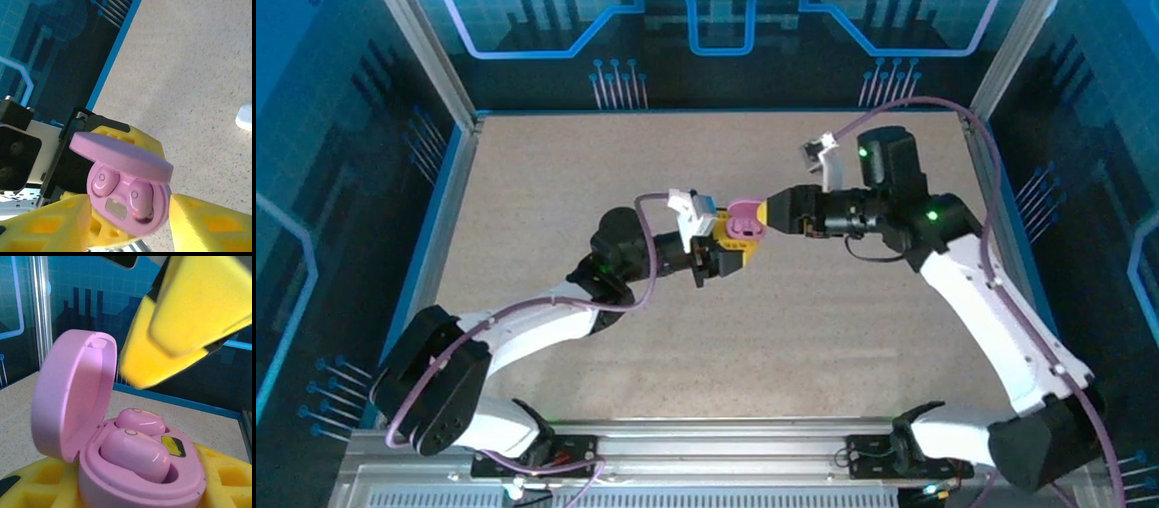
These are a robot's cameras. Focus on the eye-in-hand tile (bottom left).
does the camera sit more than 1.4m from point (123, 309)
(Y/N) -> N
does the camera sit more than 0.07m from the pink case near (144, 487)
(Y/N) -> N
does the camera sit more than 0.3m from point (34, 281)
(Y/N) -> Y
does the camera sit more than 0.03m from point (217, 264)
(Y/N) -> Y
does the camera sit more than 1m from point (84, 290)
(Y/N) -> N
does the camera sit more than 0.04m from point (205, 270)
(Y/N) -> Y
